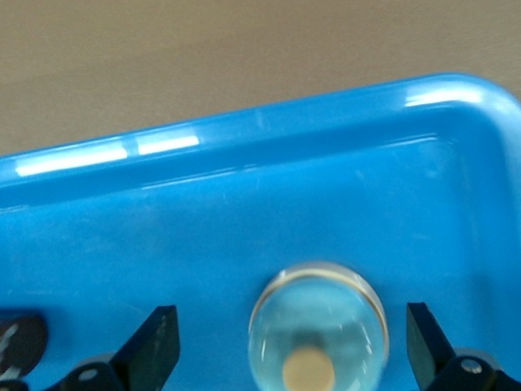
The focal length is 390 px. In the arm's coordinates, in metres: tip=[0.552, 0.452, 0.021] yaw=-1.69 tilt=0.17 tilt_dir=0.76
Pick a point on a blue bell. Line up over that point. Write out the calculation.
Blue bell: at (318, 335)
Going straight down, the gripper lands at: (292, 311)
Error right in the picture ~ 0.013 m
Error up in the picture ~ -0.005 m
Picture right, in the arm's axes = (cos(yaw), sin(yaw)) = (cos(-1.69), sin(-1.69)) = (-0.119, -0.993)
Picture up, in the arm's axes = (-sin(yaw), cos(yaw)) = (0.993, -0.119)
Move = error right * picture right + error up * picture up = 0.013 * (-0.119, -0.993) + (-0.005) * (0.993, -0.119) = (-0.007, -0.012) m
Goal = tip + move = (0.552, 0.452) + (-0.007, -0.012) = (0.545, 0.440) m
Distance to move = sqrt((-0.007)**2 + (-0.012)**2) = 0.014 m
Lined up before moving (within 0.02 m)? 0.014 < 0.02, so yes
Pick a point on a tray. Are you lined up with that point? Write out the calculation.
Tray: at (296, 128)
Going straight down, the gripper lands at: (292, 311)
Error right in the picture ~ 0.004 m
Error up in the picture ~ 0.077 m
Picture right, in the arm's axes = (cos(yaw), sin(yaw)) = (cos(-1.69), sin(-1.69)) = (-0.119, -0.993)
Picture up, in the arm's axes = (-sin(yaw), cos(yaw)) = (0.993, -0.119)
Move = error right * picture right + error up * picture up = 0.004 * (-0.119, -0.993) + 0.077 * (0.993, -0.119) = (0.076, -0.013) m
Goal = tip + move = (0.552, 0.452) + (0.076, -0.013) = (0.628, 0.439) m
Distance to move = sqrt(0.076**2 + (-0.013)**2) = 0.077 m
Lined up (within 0.02 m)? 0.077 >= 0.02, so no
